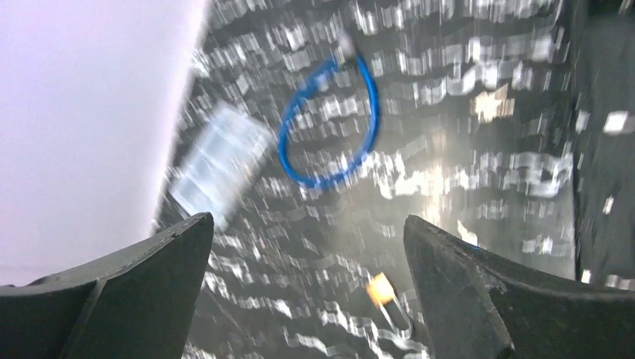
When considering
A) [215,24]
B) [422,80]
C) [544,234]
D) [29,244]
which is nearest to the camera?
[544,234]

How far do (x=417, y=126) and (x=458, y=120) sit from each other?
0.173 ft

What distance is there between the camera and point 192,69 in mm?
749

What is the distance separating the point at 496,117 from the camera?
0.40 metres

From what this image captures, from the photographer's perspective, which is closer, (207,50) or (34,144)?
(34,144)

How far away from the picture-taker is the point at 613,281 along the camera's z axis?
0.31 m

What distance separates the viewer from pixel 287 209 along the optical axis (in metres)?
0.52

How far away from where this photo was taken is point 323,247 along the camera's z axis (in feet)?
1.54

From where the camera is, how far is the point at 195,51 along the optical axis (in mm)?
764

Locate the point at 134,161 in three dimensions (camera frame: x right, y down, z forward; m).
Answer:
(-0.373, -0.045, 0.678)

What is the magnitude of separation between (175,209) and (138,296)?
2.051 ft

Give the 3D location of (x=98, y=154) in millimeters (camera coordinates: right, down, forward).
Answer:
(-409, -54, 615)

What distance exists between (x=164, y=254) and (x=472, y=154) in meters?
0.39

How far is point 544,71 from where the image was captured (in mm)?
387

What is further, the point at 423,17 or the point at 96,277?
the point at 423,17

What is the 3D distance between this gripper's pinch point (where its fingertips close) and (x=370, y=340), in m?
0.32

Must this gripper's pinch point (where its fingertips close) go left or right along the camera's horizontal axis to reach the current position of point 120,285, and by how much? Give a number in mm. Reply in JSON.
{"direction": "left", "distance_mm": 45}

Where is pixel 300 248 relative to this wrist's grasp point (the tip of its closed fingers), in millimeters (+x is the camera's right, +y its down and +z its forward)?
(-14, 82, 339)

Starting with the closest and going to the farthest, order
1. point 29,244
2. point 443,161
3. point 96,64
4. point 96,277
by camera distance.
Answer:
point 96,277
point 443,161
point 29,244
point 96,64

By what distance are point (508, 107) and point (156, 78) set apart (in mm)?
686

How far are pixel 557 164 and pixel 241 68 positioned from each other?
562 mm

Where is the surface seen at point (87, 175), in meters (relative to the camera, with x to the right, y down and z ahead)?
(-0.419, -0.014, 0.598)

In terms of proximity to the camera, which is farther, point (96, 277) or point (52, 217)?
point (52, 217)

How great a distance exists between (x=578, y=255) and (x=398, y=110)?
27.2 centimetres

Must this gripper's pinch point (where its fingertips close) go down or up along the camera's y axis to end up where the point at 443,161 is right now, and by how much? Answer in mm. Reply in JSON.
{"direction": "up", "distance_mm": 46}

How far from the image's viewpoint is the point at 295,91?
574 millimetres

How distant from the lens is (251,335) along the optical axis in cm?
49.0
